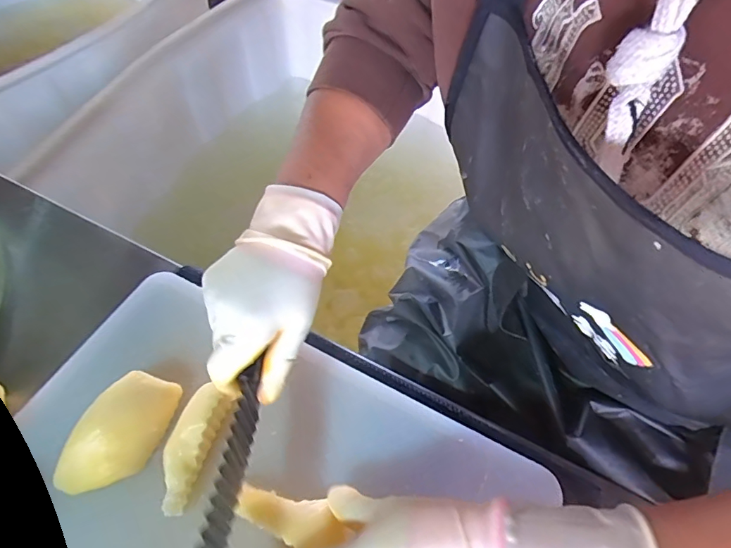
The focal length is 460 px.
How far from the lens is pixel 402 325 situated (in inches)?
17.88

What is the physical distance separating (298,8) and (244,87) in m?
0.228

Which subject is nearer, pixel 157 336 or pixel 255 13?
pixel 157 336

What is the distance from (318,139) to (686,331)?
0.258m

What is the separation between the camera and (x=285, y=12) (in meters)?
1.040

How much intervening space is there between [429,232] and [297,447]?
29.1 cm

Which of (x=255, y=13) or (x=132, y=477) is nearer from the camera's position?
(x=132, y=477)

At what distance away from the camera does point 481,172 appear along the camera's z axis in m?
0.279

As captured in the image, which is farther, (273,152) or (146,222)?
(273,152)

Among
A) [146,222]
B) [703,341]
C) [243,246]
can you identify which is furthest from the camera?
[146,222]

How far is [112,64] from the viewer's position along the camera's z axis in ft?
3.079

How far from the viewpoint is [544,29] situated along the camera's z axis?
0.711 ft

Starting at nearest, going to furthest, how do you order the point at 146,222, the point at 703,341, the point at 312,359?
the point at 703,341 < the point at 312,359 < the point at 146,222

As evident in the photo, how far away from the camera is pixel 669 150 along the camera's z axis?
195 millimetres

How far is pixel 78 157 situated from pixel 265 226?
0.654 metres

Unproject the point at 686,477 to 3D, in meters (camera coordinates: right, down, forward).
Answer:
(0.257, 0.164, 0.367)

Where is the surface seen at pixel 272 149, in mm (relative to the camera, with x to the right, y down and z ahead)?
(-215, -289, 1065)

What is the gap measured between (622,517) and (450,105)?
0.792 feet

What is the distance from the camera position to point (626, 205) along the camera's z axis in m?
0.163

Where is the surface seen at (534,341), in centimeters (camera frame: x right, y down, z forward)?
(14.8, 5.9, 40.0)

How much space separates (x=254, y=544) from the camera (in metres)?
0.315

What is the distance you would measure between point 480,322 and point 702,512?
221 mm

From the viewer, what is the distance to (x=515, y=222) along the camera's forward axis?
0.865 feet
